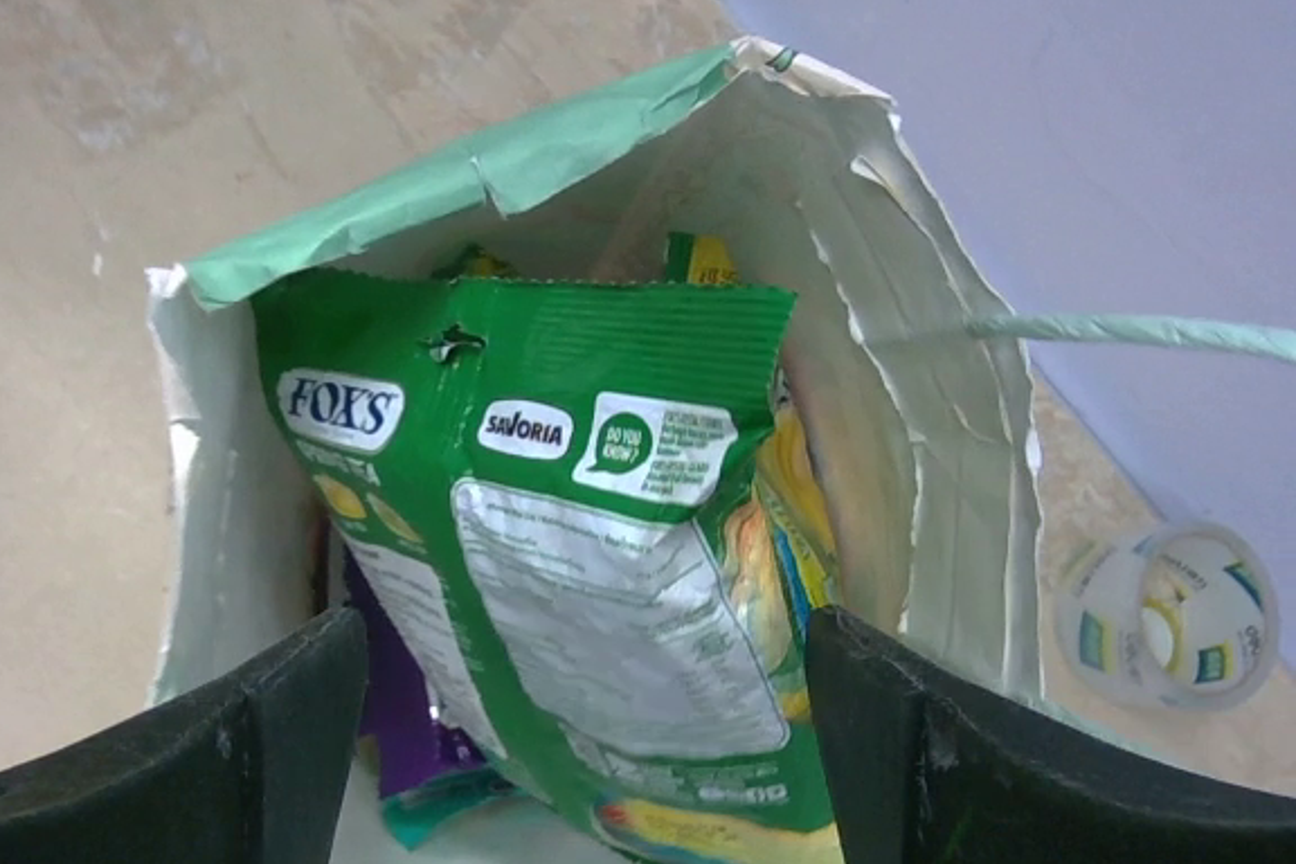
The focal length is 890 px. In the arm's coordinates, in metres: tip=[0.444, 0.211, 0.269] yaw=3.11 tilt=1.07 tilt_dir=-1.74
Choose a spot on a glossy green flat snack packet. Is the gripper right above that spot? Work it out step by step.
Glossy green flat snack packet: pixel (577, 563)
Where the gripper would land: (570, 626)
Offset right in the picture ~ -0.001 m
Offset up in the picture ~ 0.010 m
Picture right, in the arm's axes = (cos(yaw), sin(yaw)) = (cos(3.11), sin(3.11)) = (-1.000, 0.032)
Picture up, in the arm's axes = (-sin(yaw), cos(yaw)) = (-0.032, -1.000)
Move = offset right * picture right + offset up * picture up = -0.001 * (-1.000, 0.032) + 0.010 * (-0.032, -1.000) = (0.001, -0.010) m
Target = tip + move = (0.444, 0.211) + (0.001, -0.010) = (0.445, 0.201) m
Length of the move = sqrt(0.001**2 + (-0.010)**2) = 0.010 m
Lined up (within 0.02 m)? 0.010 < 0.02, so yes
